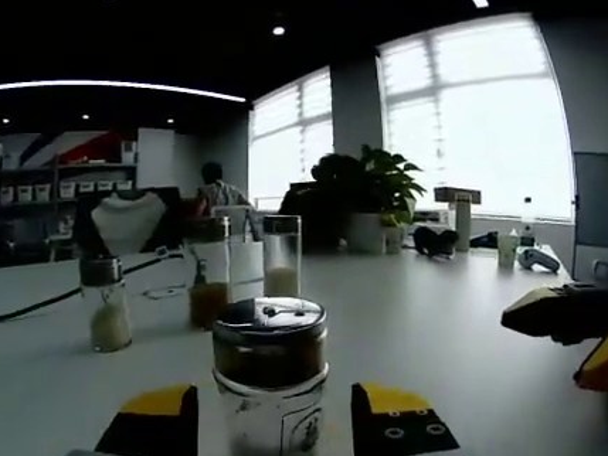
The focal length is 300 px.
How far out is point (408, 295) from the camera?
0.449 metres

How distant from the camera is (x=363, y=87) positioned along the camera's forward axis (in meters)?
2.788

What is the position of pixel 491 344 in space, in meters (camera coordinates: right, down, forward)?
(0.197, 0.114, 0.247)

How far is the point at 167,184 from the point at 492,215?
15.503 feet

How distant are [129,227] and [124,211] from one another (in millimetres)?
73

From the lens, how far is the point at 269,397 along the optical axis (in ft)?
0.291

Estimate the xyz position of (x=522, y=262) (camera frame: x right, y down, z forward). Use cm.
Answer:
(61.8, 7.9, 67.0)

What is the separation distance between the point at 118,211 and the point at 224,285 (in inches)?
37.27

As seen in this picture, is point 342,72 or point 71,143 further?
point 71,143

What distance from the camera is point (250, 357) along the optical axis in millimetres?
89

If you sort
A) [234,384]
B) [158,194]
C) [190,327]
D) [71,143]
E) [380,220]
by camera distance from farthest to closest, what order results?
1. [71,143]
2. [158,194]
3. [380,220]
4. [190,327]
5. [234,384]

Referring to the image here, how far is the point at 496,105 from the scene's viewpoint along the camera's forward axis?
190.5 cm

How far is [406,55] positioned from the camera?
8.081 ft

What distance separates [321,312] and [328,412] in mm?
101

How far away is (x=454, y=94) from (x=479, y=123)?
358 millimetres

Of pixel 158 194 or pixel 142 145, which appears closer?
pixel 158 194

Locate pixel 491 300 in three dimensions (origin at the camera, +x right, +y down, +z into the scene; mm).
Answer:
(303, 108, 400)

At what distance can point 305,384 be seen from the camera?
94 mm

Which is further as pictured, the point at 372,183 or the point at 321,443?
the point at 372,183

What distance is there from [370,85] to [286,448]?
3127mm

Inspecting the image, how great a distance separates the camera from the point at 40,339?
0.209 metres

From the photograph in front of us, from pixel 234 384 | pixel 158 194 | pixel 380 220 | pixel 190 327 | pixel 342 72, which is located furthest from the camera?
pixel 342 72

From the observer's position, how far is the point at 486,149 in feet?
6.643
